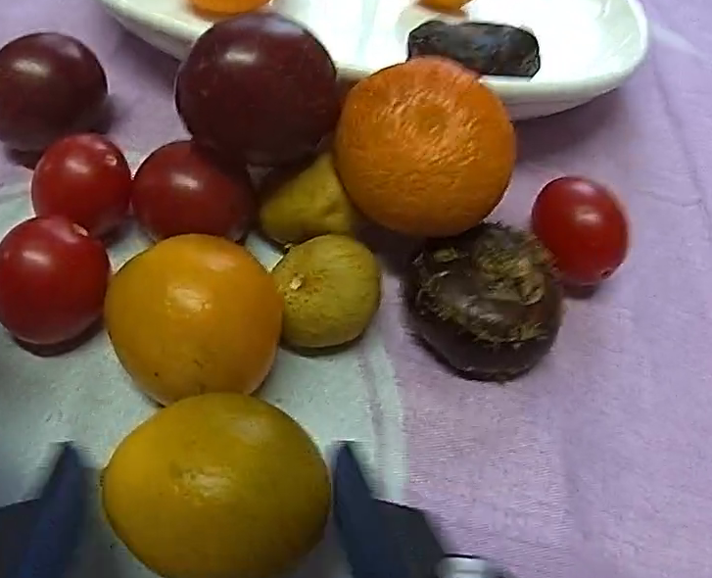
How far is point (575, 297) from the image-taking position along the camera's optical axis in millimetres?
169

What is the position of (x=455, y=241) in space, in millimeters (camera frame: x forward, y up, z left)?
(150, 12, -25)

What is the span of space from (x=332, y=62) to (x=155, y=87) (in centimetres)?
9.0

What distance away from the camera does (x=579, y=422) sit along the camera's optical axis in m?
0.145

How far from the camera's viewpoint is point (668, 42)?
0.909 ft

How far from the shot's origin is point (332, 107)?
0.139 meters

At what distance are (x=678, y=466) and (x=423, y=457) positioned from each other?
7.3 centimetres

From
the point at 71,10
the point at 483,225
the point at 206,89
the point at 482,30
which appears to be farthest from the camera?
the point at 71,10

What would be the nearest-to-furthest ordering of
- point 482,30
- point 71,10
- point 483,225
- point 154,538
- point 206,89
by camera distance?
point 154,538 < point 206,89 < point 483,225 < point 482,30 < point 71,10

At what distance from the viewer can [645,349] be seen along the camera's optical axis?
162 mm

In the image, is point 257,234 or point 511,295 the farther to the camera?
point 257,234

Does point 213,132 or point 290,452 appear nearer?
point 290,452

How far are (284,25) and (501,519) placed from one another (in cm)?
12.3

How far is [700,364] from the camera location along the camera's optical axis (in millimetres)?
161

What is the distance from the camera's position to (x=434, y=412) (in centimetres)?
14.1

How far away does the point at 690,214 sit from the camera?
7.91 inches

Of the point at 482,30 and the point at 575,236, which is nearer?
the point at 575,236

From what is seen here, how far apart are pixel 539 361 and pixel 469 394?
23 millimetres

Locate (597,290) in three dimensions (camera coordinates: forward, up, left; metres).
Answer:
(0.172, 0.000, -0.074)

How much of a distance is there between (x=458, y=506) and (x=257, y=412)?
0.055 metres

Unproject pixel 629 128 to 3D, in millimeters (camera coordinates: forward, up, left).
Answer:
(225, 64, -116)

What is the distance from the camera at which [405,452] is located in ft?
0.439

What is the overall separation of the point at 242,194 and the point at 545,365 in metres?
0.090
